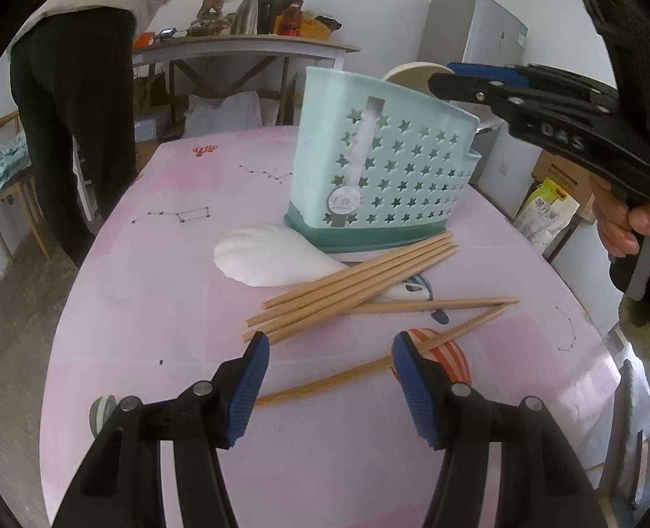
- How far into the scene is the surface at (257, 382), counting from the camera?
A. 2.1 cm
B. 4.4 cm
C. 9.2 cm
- C
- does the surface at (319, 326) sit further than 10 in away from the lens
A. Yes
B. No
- B
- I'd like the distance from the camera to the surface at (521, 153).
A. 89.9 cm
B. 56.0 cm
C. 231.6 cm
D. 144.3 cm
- D
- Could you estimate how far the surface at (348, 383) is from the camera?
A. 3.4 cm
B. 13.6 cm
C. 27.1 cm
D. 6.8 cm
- B
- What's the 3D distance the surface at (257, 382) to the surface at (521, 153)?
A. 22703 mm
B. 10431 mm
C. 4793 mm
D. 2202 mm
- D
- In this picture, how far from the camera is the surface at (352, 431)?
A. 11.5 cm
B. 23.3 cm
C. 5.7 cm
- A
